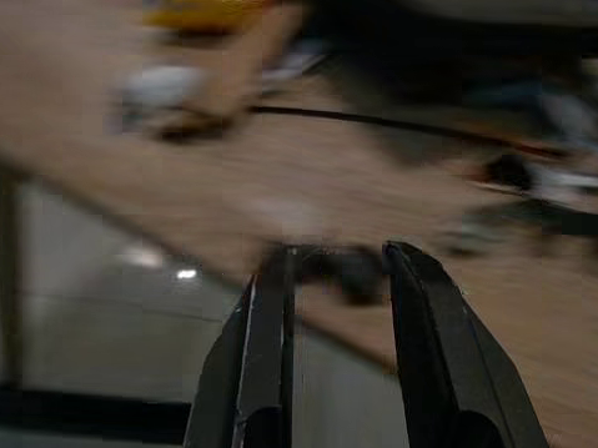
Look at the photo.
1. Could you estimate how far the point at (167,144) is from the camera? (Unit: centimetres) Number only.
22.4
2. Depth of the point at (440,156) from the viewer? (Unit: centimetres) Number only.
23.1
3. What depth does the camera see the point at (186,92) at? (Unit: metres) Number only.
0.233
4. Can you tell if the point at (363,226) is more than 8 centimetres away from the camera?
Yep.
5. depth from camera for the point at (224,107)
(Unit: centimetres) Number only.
22.5
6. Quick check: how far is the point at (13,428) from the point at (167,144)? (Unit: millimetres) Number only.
819
